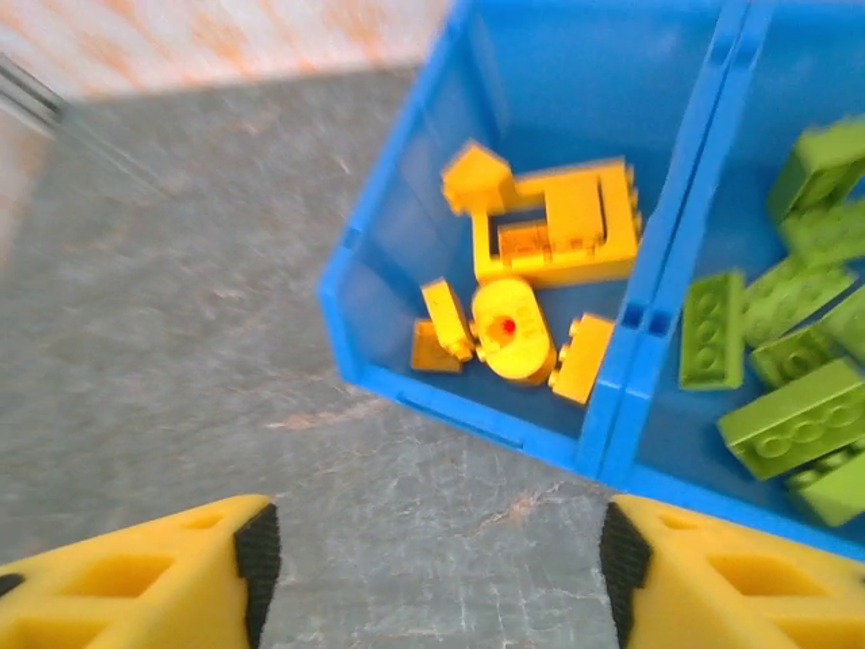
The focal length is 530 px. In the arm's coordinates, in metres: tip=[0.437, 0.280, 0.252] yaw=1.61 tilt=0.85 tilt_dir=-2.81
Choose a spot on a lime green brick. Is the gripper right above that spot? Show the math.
Lime green brick: pixel (812, 415)
Spot straight below the gripper: (566, 516)
Gap right in the picture ≈ 0.123 m
Gap up in the picture ≈ 0.045 m
Picture right, in the arm's axes = (cos(yaw), sin(yaw)) = (cos(1.61), sin(1.61)) = (-0.039, 0.999)
Picture up, in the arm's axes = (-sin(yaw), cos(yaw)) = (-0.999, -0.039)
Move = gap right × picture right + gap up × picture up = 0.123 × (-0.039, 0.999) + 0.045 × (-0.999, -0.039) = (-0.050, 0.121) m
Goal = tip + move = (0.437, 0.280) + (-0.050, 0.121) = (0.387, 0.401) m
Distance to move = √((-0.050)² + 0.121²) = 0.131 m
Lined up (within 0.02 m)? 0.131 ≥ 0.02, so no
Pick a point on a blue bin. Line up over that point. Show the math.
Blue bin: pixel (554, 81)
Spot straight below the gripper: (566, 516)
Gap right in the picture ≈ 0.019 m (measured in the arm's xy plane; from this camera angle, the point appears left of the landing spot)
Gap up in the picture ≈ 0.258 m
Picture right, in the arm's axes = (cos(yaw), sin(yaw)) = (cos(1.61), sin(1.61)) = (-0.039, 0.999)
Picture up, in the arm's axes = (-sin(yaw), cos(yaw)) = (-0.999, -0.039)
Move = gap right × picture right + gap up × picture up = 0.019 × (-0.039, 0.999) + 0.258 × (-0.999, -0.039) = (-0.258, 0.009) m
Goal = tip + move = (0.437, 0.280) + (-0.258, 0.009) = (0.179, 0.289) m
Distance to move = √((-0.258)² + 0.009²) = 0.258 m
Lined up before moving (within 0.02 m)? 0.258 ≥ 0.02, so no
